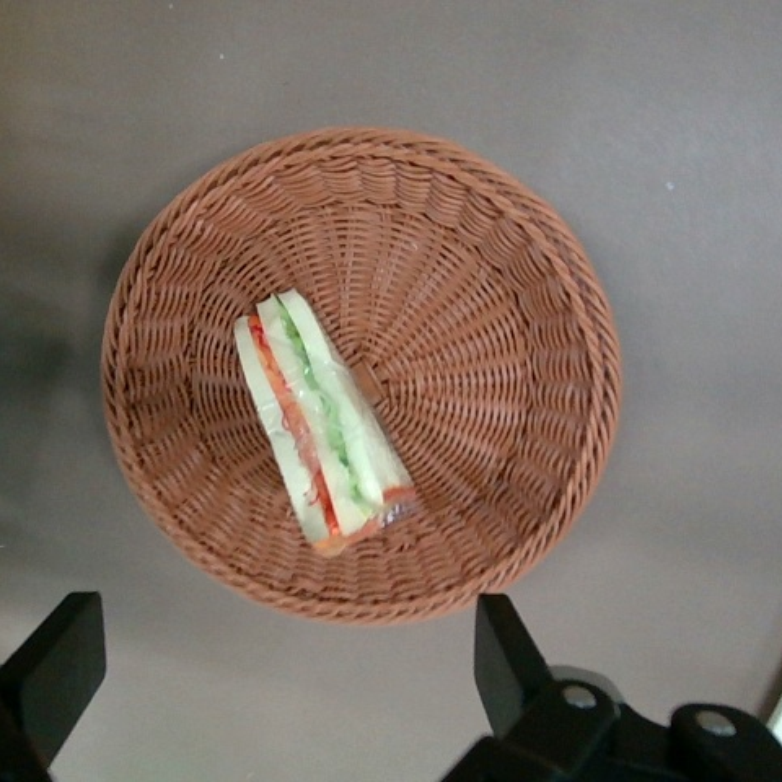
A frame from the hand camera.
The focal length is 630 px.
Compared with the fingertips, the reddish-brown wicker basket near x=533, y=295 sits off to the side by 12.1 centimetres right.
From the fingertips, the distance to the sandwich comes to 16.7 centimetres.
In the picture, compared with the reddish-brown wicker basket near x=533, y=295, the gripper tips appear lower.
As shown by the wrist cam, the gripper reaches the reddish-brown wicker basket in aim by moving up.
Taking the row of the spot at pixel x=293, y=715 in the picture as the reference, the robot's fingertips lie above it.
